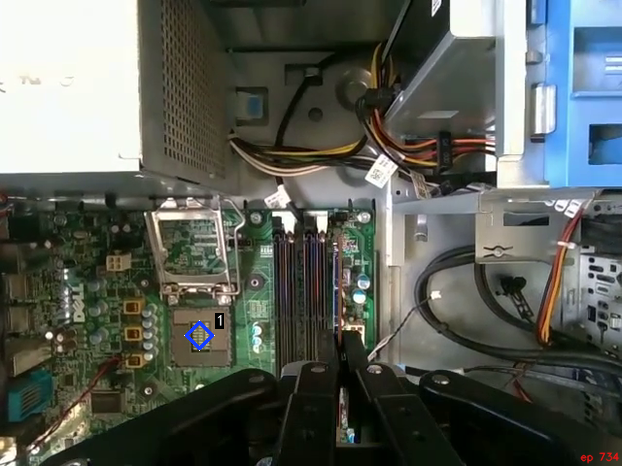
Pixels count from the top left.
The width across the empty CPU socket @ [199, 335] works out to 3.9cm.
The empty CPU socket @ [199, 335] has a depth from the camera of 25.9cm.
